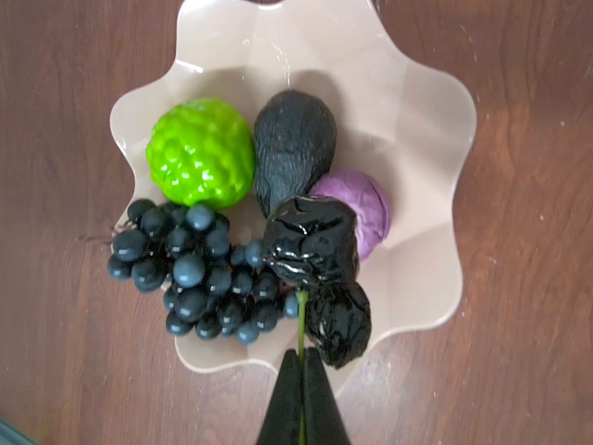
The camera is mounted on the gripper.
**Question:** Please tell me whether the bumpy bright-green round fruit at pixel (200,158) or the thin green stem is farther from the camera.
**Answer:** the bumpy bright-green round fruit

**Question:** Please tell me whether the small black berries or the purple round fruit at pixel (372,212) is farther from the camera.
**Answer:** the small black berries

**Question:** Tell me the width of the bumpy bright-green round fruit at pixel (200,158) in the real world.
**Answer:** 6.7 centimetres

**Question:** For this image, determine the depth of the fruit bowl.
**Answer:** 16.7 centimetres

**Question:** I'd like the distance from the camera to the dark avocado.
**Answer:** 18.2 centimetres

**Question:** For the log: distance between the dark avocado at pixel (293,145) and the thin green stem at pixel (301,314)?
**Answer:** 10.4 centimetres

